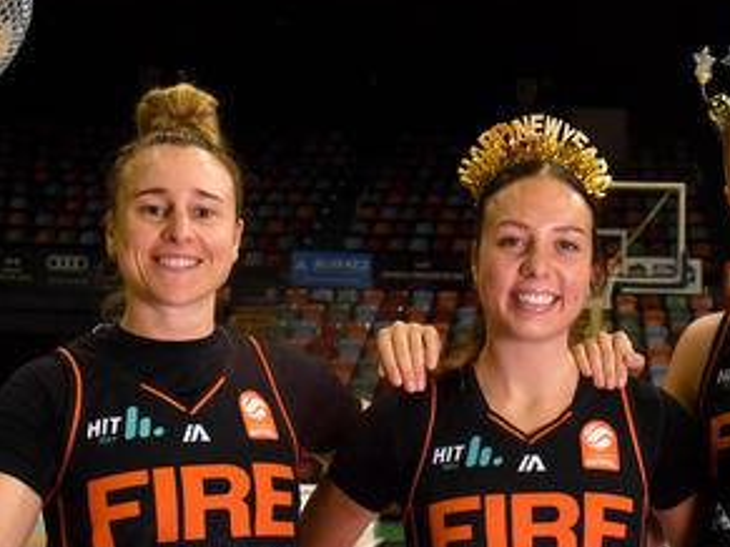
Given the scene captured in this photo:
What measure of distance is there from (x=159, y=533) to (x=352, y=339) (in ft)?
33.2

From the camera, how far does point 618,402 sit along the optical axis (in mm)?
1831

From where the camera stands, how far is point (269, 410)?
1842 mm

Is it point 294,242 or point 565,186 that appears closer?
point 565,186

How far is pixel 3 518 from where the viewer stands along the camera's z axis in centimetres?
166

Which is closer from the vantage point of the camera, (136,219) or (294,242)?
(136,219)

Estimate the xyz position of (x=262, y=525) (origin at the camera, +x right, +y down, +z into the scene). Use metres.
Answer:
(-0.15, 0.38, 1.74)

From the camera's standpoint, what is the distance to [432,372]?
6.26ft

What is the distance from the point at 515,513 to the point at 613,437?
0.21m

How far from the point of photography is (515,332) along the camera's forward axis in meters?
1.79

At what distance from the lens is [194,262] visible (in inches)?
71.4

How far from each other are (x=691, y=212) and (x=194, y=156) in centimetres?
1394

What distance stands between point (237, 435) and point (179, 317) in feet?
0.69

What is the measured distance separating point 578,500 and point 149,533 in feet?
2.06

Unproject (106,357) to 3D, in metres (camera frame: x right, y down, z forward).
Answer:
(-0.40, 0.13, 1.84)

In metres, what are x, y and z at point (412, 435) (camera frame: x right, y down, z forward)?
(0.08, 0.26, 1.83)

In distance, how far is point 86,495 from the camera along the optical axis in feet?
5.68

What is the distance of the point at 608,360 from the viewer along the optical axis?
6.01 ft

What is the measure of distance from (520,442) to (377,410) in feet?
0.80

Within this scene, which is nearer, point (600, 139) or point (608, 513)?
point (608, 513)

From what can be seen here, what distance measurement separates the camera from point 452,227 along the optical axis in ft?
49.2
